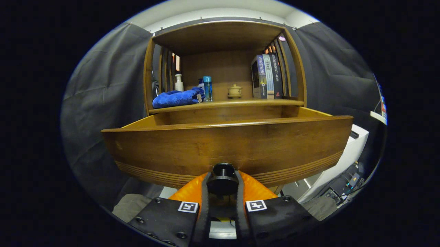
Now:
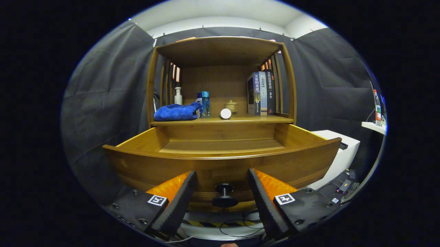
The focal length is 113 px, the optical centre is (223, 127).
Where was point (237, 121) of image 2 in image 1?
[241, 103]
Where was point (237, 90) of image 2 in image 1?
[240, 75]
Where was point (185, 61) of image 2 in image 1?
[183, 48]
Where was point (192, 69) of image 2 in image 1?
[192, 57]
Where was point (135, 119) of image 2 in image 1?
[137, 114]
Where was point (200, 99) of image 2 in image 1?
[202, 85]
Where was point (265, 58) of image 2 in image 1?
[268, 42]
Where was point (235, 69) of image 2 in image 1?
[238, 54]
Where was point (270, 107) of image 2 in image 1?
[277, 91]
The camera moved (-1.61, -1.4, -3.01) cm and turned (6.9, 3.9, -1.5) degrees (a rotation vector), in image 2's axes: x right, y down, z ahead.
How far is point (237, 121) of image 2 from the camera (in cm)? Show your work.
Match in image 1: (241, 103)
Lens distortion: too large to triangulate
Depth by eye: about 36.2 cm
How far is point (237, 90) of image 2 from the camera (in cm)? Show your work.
Match in image 1: (240, 75)
Lens distortion: too large to triangulate
Depth by eye: about 68.9 cm
